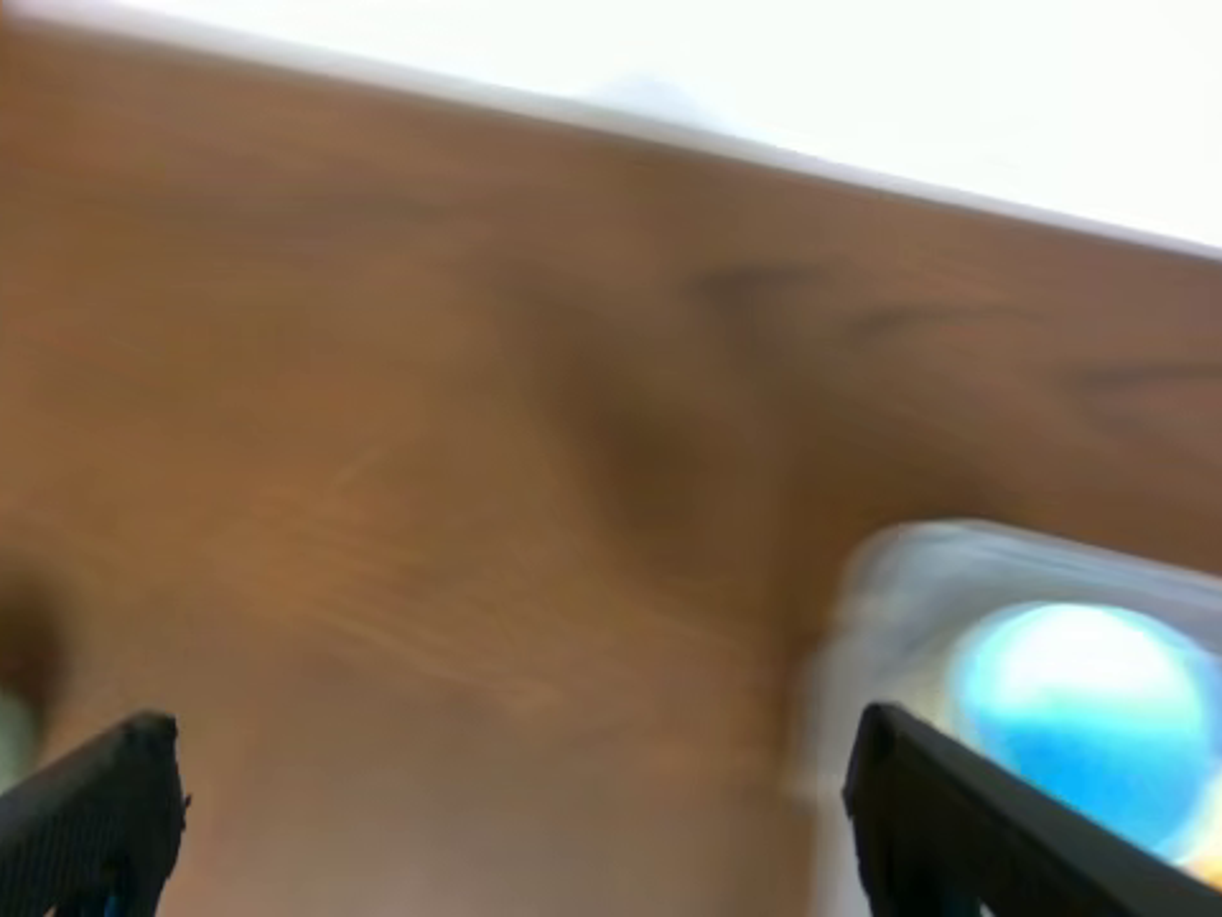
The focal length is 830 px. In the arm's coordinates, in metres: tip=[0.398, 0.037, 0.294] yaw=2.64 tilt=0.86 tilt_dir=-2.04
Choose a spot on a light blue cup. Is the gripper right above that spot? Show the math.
Light blue cup: at (1098, 704)
Spot straight below the gripper: (518, 799)
Gap right in the picture ≈ 0.189 m
Gap up in the picture ≈ 0.026 m
Picture right, in the arm's axes = (cos(yaw), sin(yaw)) = (cos(2.64), sin(2.64)) = (-0.877, 0.481)
Picture up, in the arm's axes = (-sin(yaw), cos(yaw)) = (-0.481, -0.877)
Move = gap right × picture right + gap up × picture up = 0.189 × (-0.877, 0.481) + 0.026 × (-0.481, -0.877) = (-0.178, 0.068) m
New position = tip + move = (0.398, 0.037) + (-0.178, 0.068) = (0.220, 0.105) m
Length of the move = √((-0.178)² + 0.068²) = 0.191 m
Lined up (within 0.02 m)? 0.191 ≥ 0.02, so no
